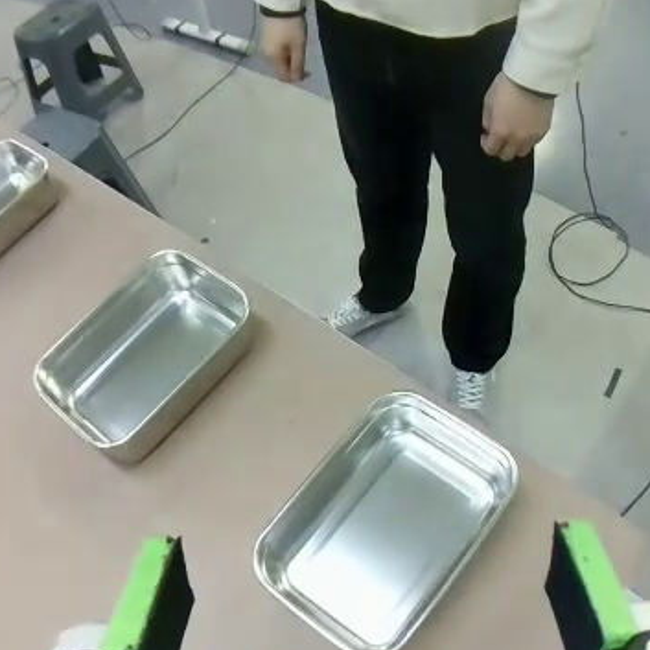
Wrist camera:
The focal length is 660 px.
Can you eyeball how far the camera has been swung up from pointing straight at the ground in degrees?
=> 34°.
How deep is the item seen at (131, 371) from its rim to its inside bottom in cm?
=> 5.2 cm.
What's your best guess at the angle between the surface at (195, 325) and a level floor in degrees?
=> 4°.
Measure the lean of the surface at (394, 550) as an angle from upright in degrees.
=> 89°.
